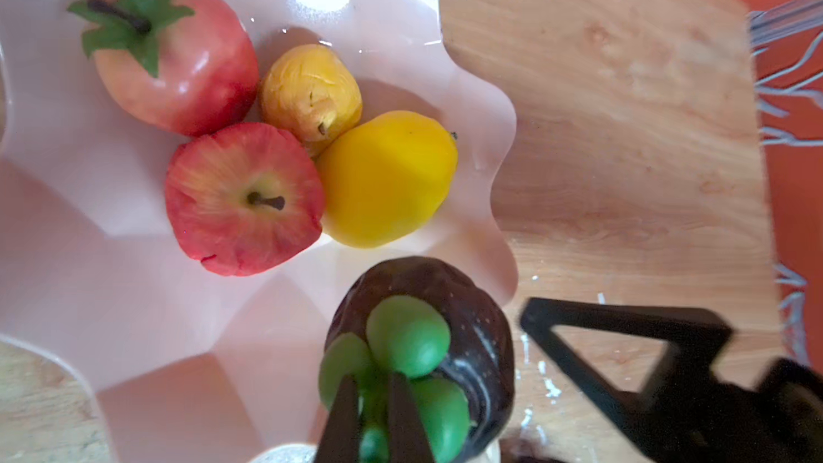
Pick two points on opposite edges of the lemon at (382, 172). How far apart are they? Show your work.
True size ≈ 5.9 cm
Opposite edges: (360, 125), (412, 233)
Size in pixels = √((412 − 360)² + (233 − 125)²) = 120 px
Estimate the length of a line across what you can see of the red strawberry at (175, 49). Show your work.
True size ≈ 5.6 cm
Opposite edges: (109, 90), (234, 13)
Size in pixels = √((234 − 109)² + (90 − 13)²) = 147 px
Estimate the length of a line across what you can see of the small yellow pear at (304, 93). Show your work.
True size ≈ 4.7 cm
Opposite edges: (278, 58), (337, 137)
Size in pixels = √((337 − 278)² + (137 − 58)²) = 99 px
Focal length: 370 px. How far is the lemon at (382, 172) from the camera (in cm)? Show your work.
Depth = focal length × true size / size in pixels = 370 × 5.9 / 120 = 18.2 cm
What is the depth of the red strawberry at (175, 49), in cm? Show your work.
Depth = focal length × true size / size in pixels = 370 × 5.6 / 147 = 14.1 cm
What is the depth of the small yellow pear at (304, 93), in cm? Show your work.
Depth = focal length × true size / size in pixels = 370 × 4.7 / 99 = 17.6 cm
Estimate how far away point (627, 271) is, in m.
0.367
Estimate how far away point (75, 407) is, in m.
0.175
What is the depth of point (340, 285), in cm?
22.2
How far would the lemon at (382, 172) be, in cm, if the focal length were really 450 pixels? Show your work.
Depth = focal length × true size / size in pixels = 450 × 5.9 / 120 = 22.1 cm
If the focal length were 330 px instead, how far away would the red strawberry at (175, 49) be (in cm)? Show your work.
Depth = focal length × true size / size in pixels = 330 × 5.6 / 147 = 12.6 cm
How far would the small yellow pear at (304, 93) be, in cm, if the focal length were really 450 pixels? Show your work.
Depth = focal length × true size / size in pixels = 450 × 4.7 / 99 = 21.4 cm
